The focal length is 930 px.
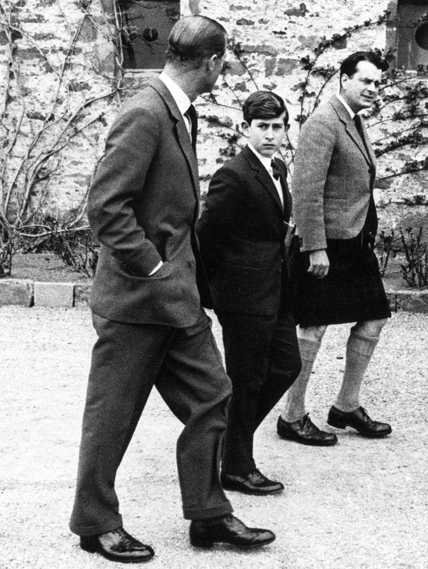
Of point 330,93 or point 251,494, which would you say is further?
point 330,93

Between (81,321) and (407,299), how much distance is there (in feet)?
8.42

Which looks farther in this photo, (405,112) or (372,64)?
(405,112)

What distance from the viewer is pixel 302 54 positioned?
9523 mm

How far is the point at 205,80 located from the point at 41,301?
16.2 ft

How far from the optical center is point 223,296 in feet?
12.0

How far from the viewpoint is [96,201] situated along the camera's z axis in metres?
2.80

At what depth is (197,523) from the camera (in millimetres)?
3098

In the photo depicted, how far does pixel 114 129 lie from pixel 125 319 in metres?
0.58

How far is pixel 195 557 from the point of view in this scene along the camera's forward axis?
3045mm

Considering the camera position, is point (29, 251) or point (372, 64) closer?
point (372, 64)

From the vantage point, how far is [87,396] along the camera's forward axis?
300 cm

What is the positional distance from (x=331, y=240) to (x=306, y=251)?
0.15 meters

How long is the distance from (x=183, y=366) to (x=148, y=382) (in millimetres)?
126

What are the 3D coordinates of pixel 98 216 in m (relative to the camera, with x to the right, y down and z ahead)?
(-0.35, -0.20, 2.80)

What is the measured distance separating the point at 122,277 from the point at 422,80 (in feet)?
24.0

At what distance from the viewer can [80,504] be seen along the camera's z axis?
2.95 meters

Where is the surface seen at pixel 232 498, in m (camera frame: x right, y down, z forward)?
(0.07, 0.82, 3.61)

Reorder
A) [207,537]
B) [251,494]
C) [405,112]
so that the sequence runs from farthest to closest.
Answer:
[405,112] > [251,494] > [207,537]

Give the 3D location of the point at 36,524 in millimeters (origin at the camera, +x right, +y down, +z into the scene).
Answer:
(-628, 848, 3307)

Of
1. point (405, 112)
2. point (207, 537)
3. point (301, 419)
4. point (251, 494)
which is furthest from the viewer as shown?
point (405, 112)

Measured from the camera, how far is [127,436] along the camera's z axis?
9.87ft

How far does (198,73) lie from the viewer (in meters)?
2.96
